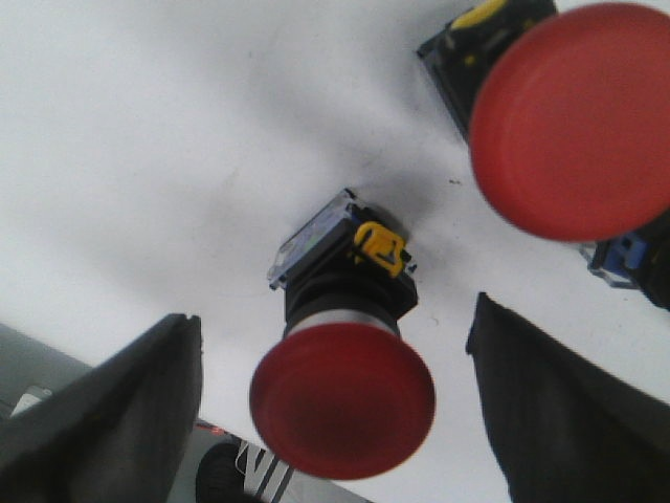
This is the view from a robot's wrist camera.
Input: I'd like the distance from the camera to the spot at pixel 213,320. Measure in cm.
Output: ~18.7 cm
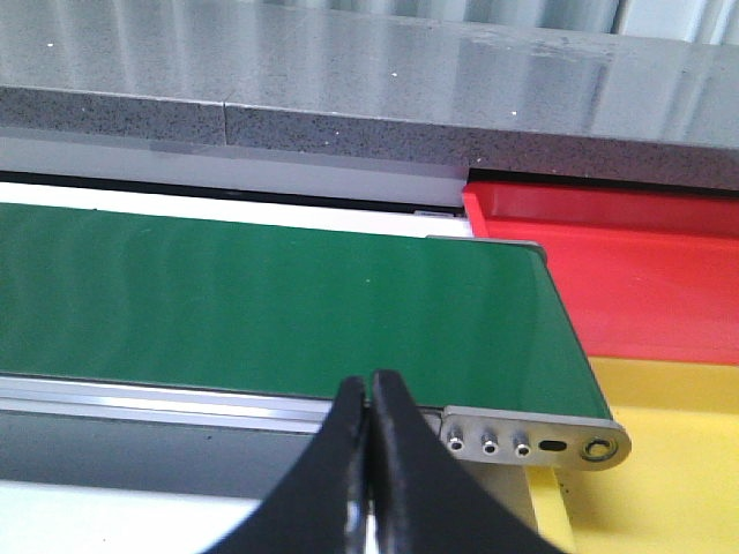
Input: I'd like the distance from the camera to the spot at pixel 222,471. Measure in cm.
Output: ~27.1 cm
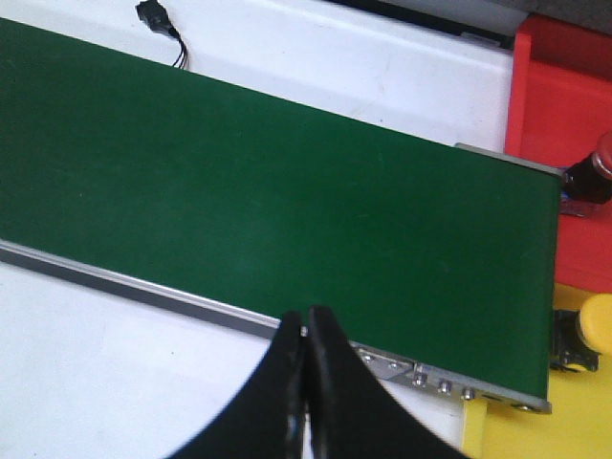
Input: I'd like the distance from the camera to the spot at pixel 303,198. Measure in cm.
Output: ~29.5 cm
